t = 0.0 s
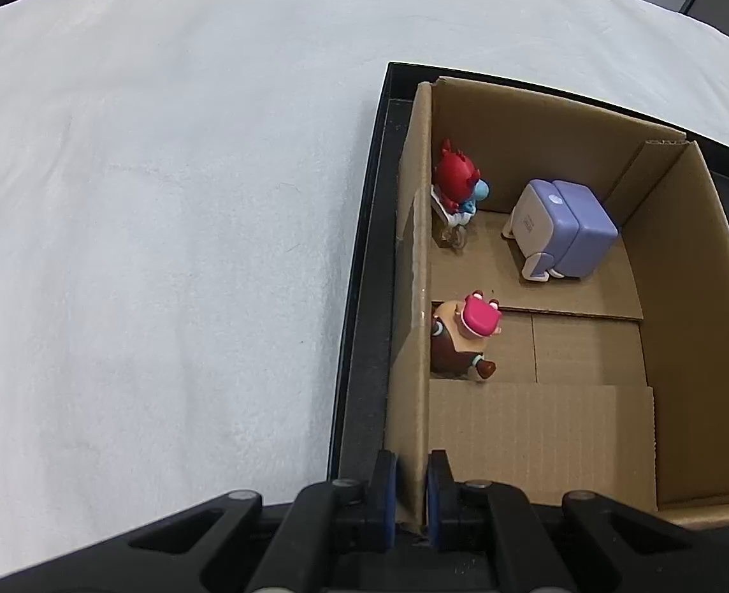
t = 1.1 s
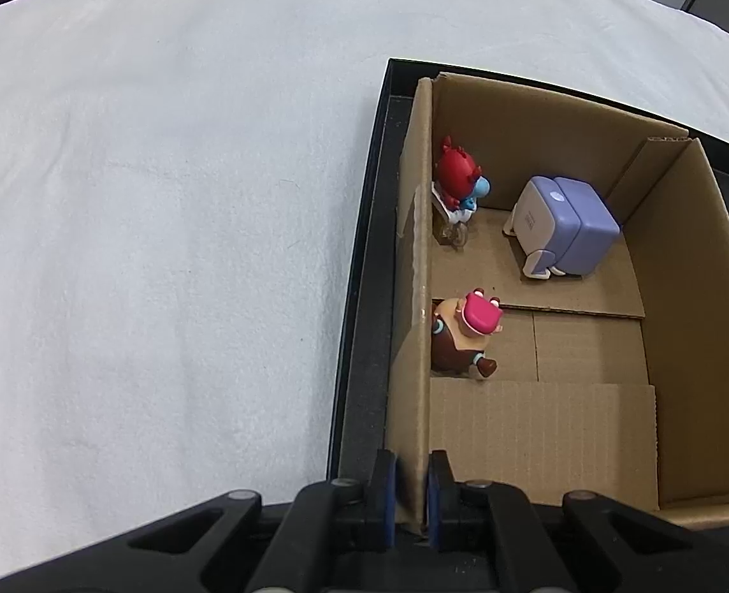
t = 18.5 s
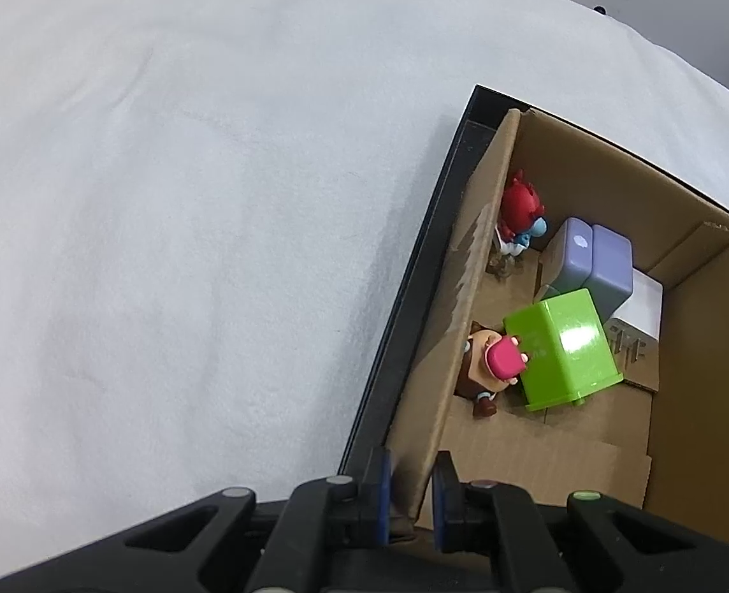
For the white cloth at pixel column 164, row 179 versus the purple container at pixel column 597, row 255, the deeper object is the white cloth.
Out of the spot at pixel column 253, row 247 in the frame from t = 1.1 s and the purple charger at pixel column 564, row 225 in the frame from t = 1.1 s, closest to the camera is the purple charger at pixel column 564, row 225 in the frame from t = 1.1 s.
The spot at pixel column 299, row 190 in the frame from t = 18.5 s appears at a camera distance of 0.295 m.
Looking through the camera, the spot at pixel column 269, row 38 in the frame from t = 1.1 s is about 0.377 m away.
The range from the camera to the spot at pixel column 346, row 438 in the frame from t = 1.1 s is 0.224 m.
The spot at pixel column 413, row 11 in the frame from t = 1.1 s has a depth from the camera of 0.401 m.
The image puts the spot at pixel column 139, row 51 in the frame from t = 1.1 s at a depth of 0.376 m.
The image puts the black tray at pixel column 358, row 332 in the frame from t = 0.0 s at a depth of 0.251 m.
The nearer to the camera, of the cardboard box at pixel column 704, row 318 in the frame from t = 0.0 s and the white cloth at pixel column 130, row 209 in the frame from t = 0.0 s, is the cardboard box.
